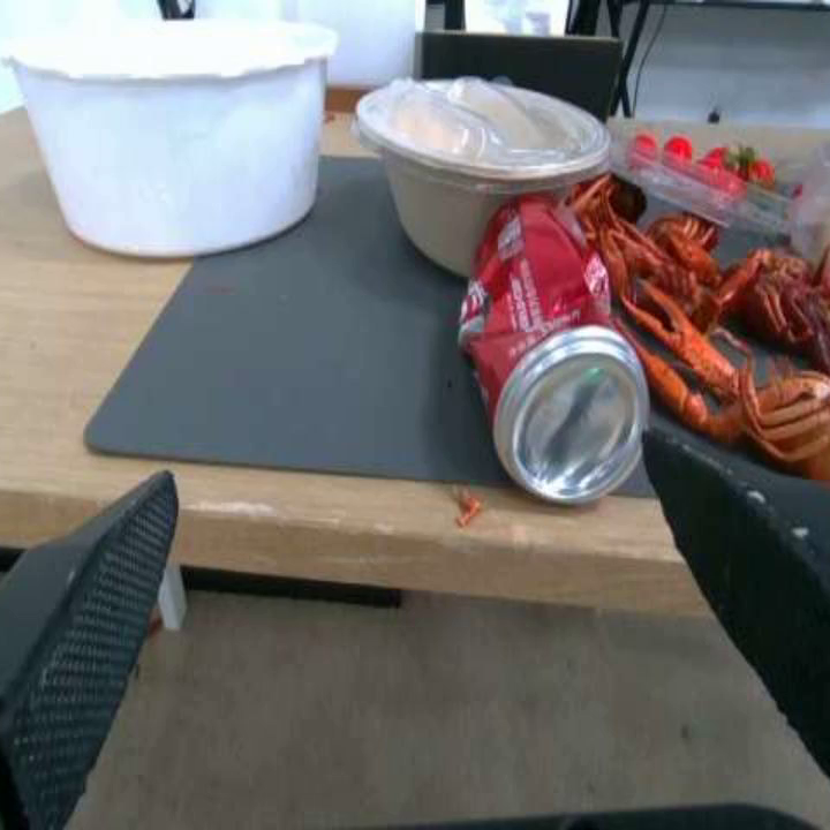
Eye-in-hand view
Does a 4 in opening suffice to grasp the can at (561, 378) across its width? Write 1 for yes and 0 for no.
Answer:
1
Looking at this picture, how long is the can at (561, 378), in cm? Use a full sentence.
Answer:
Tip to tip, the can at (561, 378) measures about 12.9 cm.
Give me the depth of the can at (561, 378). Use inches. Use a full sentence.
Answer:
From where the picture was taken, the can at (561, 378) is about 7.4 in away.
